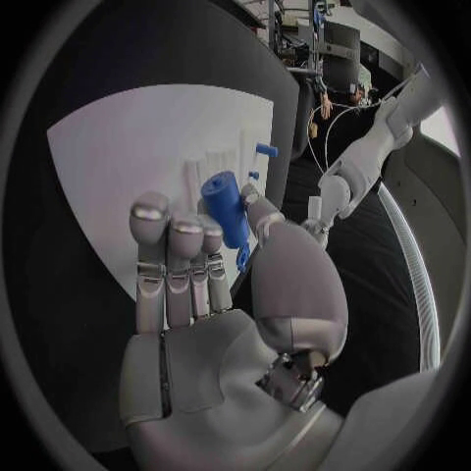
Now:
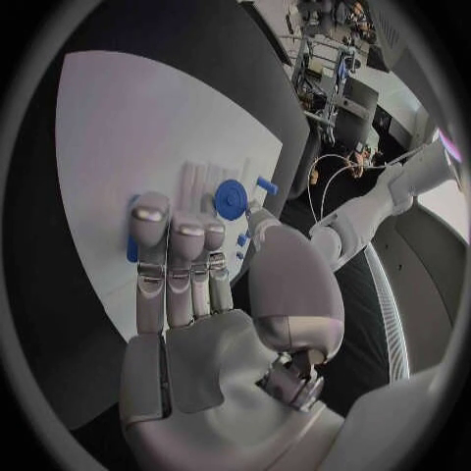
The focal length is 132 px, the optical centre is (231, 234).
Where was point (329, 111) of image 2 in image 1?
[314, 60]
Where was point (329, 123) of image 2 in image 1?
[316, 72]
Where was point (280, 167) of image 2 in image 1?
[276, 131]
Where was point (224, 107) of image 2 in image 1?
[209, 95]
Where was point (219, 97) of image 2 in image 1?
[202, 88]
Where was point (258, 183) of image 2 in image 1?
[258, 150]
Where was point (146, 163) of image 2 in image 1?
[153, 171]
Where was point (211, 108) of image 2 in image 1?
[198, 101]
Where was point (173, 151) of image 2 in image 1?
[173, 152]
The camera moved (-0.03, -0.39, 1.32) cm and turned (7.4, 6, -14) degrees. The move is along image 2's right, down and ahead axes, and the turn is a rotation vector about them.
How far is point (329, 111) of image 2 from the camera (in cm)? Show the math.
Same point in image 1: (314, 60)
Lens distortion: too large to triangulate
Depth ≈ 76.8 cm
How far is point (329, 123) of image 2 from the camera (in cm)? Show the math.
Same point in image 1: (316, 72)
Lens distortion: too large to triangulate
Depth ≈ 75.5 cm
